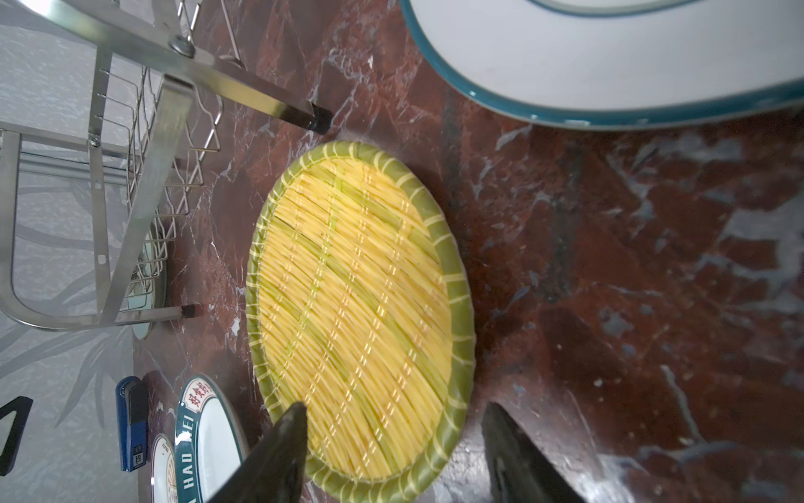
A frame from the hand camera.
If this picture were projected onto a screen, which side would the white plate at [691, 61] be on for the audience in front: left or right?
Right.

With col = int(2 * x / width), which index would the white plate at [691, 61] get, column 1 or column 0?
Column 1.

